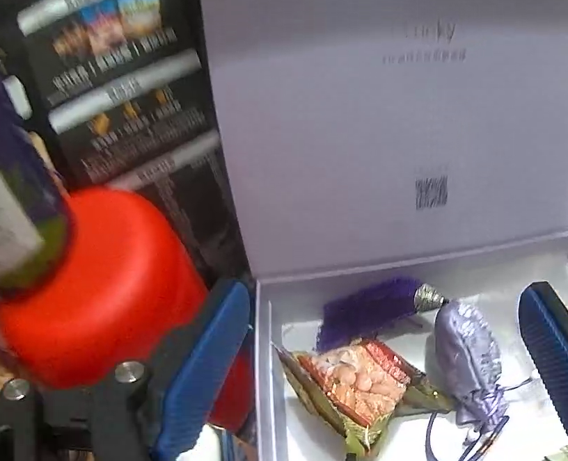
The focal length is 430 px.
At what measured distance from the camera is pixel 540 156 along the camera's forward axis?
0.214 meters

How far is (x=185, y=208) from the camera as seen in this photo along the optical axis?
0.252m

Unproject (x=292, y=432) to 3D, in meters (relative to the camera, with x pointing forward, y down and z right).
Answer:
(0.250, 0.128, -0.001)

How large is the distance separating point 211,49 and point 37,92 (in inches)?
3.77

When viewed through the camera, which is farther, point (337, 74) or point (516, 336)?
point (516, 336)

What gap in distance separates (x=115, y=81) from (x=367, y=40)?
131 mm

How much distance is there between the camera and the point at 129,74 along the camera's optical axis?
19.9cm

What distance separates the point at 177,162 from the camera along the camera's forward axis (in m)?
0.234

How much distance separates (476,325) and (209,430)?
14.9 cm

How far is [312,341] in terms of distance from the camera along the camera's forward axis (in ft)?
0.945

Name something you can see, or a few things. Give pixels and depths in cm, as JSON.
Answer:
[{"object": "lavender satin drawstring pouch", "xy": [469, 361], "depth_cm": 20.7}]

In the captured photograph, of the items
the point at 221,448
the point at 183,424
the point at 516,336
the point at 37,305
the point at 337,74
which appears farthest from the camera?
the point at 516,336

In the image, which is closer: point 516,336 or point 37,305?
point 37,305

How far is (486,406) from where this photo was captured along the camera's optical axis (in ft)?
0.688

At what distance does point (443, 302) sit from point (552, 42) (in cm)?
17.2

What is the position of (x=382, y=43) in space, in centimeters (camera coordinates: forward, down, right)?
(19.4, -9.3, 4.7)

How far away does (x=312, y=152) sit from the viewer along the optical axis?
0.224 metres

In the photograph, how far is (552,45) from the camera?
18.3 centimetres
